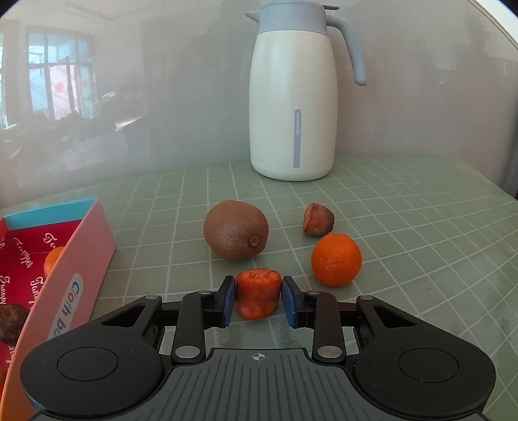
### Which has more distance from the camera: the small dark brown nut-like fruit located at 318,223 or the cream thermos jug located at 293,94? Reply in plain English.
Between the cream thermos jug located at 293,94 and the small dark brown nut-like fruit located at 318,223, the object deeper in the scene is the cream thermos jug.

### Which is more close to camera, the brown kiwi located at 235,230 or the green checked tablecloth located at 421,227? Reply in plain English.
Of the brown kiwi located at 235,230 and the green checked tablecloth located at 421,227, nearest the camera position is the brown kiwi.

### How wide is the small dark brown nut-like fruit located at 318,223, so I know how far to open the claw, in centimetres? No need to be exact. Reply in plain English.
The breadth of the small dark brown nut-like fruit located at 318,223 is about 3 centimetres.

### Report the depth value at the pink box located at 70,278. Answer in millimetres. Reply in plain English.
The pink box located at 70,278 has a depth from the camera of 125 millimetres.

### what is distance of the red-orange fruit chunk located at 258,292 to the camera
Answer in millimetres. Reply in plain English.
Looking through the camera, the red-orange fruit chunk located at 258,292 is about 134 millimetres away.

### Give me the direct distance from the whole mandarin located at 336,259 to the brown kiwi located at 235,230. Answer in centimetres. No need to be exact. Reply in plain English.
The distance from the whole mandarin located at 336,259 to the brown kiwi located at 235,230 is 7 centimetres.

